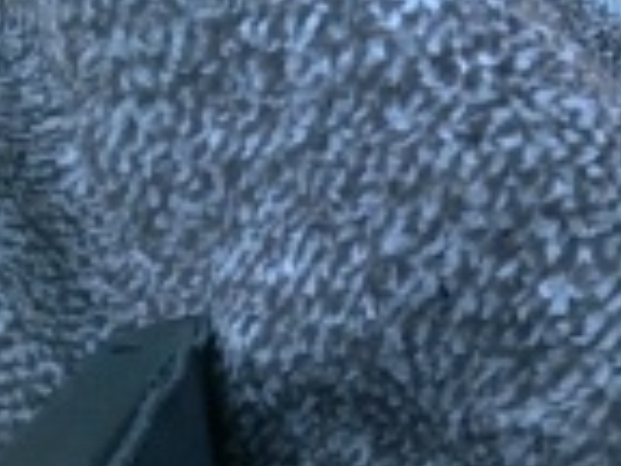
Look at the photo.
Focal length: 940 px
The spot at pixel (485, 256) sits 8 cm from the camera.
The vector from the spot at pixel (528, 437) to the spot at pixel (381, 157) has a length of 3 cm.
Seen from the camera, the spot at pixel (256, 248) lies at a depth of 9 cm.
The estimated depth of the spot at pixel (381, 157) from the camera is 8 cm.
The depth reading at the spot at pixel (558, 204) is 7 cm.
